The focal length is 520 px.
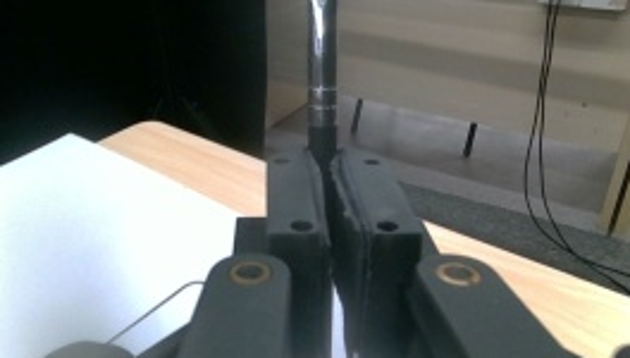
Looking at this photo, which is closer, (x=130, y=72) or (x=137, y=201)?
(x=137, y=201)

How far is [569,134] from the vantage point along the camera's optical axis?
1.335 m

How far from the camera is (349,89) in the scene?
5.337 feet

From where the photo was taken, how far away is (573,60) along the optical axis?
1239mm

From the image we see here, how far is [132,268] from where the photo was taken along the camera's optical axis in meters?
0.364

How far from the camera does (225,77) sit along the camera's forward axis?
4.024 feet

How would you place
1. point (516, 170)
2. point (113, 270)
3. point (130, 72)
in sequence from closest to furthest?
point (113, 270) < point (130, 72) < point (516, 170)

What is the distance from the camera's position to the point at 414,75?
147.5 centimetres

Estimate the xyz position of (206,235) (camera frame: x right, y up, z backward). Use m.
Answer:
(-0.083, -0.042, -0.392)

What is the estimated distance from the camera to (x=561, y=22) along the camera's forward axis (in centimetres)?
121.1

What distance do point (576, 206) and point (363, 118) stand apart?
84.9cm

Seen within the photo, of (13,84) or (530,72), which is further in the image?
(530,72)

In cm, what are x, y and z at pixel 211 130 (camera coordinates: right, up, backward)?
(-25.3, 11.9, -123.5)

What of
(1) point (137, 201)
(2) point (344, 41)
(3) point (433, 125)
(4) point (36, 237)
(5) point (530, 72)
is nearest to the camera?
(4) point (36, 237)

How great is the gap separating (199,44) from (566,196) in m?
1.146

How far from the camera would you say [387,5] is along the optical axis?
1414 mm

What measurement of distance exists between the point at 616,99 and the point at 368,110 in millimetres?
1033

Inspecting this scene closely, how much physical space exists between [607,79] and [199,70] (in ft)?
3.058

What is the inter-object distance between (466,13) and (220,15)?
61.4cm

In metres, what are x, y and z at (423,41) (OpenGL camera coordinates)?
(0.289, 0.371, -1.411)

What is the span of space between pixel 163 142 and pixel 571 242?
3.978 feet

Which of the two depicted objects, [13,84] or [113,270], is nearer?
[113,270]

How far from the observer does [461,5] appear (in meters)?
1.308
